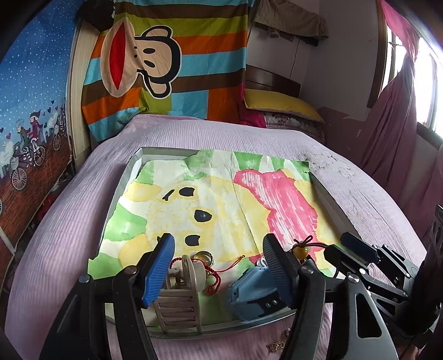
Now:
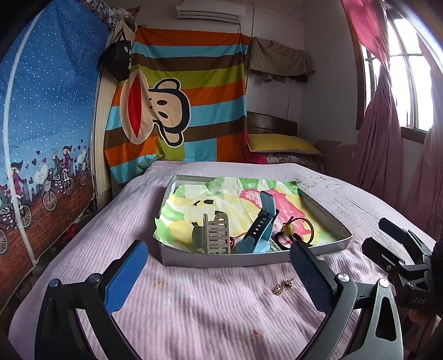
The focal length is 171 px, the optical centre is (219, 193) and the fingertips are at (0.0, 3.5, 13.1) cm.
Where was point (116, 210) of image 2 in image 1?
[55, 217]
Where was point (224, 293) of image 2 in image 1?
out of view
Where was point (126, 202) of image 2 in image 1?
[70, 198]
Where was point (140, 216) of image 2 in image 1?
[80, 235]
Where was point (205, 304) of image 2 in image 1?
out of view
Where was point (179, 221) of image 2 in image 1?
[137, 239]
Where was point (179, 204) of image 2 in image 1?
[142, 200]
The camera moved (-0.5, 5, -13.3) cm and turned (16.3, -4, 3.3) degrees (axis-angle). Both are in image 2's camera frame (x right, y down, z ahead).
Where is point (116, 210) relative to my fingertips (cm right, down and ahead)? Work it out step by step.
Match in image 1: (55, 217)
Lens distortion: too large to triangulate
Depth by eye: about 26.9 cm
Right of the camera: about -18.7 cm
Down from the camera: about 3.1 cm
From the fingertips = (right, down, depth) - fingertips = (-18.7, 3.1, 26.9) - (0.0, 3.5, 13.1) = (-18.7, -0.4, 13.8) cm
If I closed now, would that point be between the fingertips? no
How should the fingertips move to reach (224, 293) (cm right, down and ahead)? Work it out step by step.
Match in image 1: out of view, so can't triangulate
Depth by eye: about 17.5 cm
Right of the camera: about 0.6 cm
Down from the camera: about 11.7 cm
From the fingertips = (right, down, depth) - fingertips = (0.6, 11.7, 17.5) - (0.0, 3.5, 13.1) = (0.6, 8.2, 4.4) cm
If I closed now, would that point be between the fingertips? no
